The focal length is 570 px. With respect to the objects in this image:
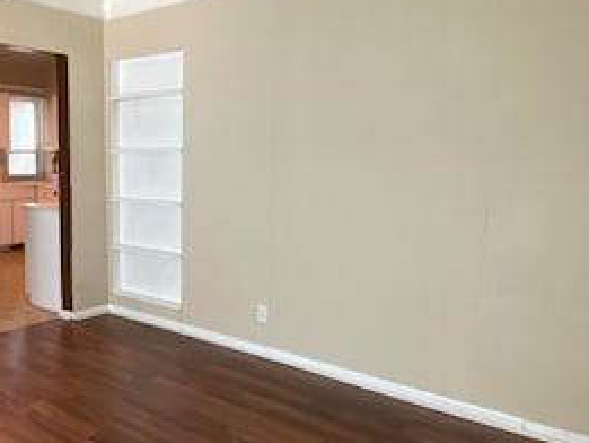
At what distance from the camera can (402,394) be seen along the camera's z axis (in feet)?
11.7

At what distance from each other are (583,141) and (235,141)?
197 cm

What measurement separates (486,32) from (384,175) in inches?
34.0

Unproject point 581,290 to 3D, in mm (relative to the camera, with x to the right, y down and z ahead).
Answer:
(1251, 325, 3141)

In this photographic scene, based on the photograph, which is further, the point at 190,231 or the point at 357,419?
the point at 190,231

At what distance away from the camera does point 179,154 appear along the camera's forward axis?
4.49 m

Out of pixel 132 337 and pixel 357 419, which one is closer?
pixel 357 419

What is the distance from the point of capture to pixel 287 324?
3.93 metres

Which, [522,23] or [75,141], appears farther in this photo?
[75,141]

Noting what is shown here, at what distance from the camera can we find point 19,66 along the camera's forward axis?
7.27 meters

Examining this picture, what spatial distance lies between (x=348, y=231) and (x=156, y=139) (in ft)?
6.15

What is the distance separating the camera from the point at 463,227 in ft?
11.1

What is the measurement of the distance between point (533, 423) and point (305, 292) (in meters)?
1.35

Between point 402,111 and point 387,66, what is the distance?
0.91 feet

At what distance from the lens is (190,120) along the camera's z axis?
4.24 meters

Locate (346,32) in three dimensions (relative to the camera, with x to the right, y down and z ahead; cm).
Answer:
(24, -111, 360)

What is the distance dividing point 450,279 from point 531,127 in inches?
33.6

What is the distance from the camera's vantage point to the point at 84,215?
14.9 ft

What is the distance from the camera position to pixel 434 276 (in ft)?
11.3

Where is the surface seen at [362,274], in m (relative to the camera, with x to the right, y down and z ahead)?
(0.34, 0.32, 3.65)

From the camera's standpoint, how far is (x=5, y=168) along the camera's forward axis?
7.37 meters
